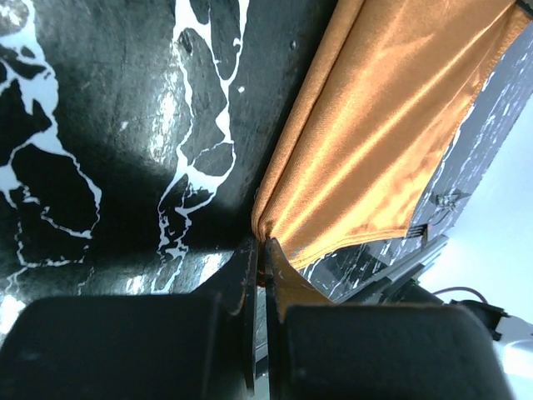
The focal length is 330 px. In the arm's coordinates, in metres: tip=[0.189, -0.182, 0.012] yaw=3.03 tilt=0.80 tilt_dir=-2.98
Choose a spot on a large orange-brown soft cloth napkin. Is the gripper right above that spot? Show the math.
Large orange-brown soft cloth napkin: pixel (400, 68)
Where the gripper would land: (263, 245)
Offset right in the picture ≈ 0.104 m
Offset up in the picture ≈ 0.057 m
Picture right, in the arm's axes = (cos(yaw), sin(yaw)) = (cos(3.03), sin(3.03)) = (-0.994, 0.111)
Picture up, in the arm's axes = (-sin(yaw), cos(yaw)) = (-0.111, -0.994)
Move = offset right × picture right + offset up × picture up = 0.104 × (-0.994, 0.111) + 0.057 × (-0.111, -0.994) = (-0.110, -0.045) m
New position = tip + move = (0.189, -0.182) + (-0.110, -0.045) = (0.079, -0.227) m
Distance to move = √((-0.110)² + (-0.045)²) = 0.119 m
Lined up (within 0.02 m)? 0.119 ≥ 0.02, so no
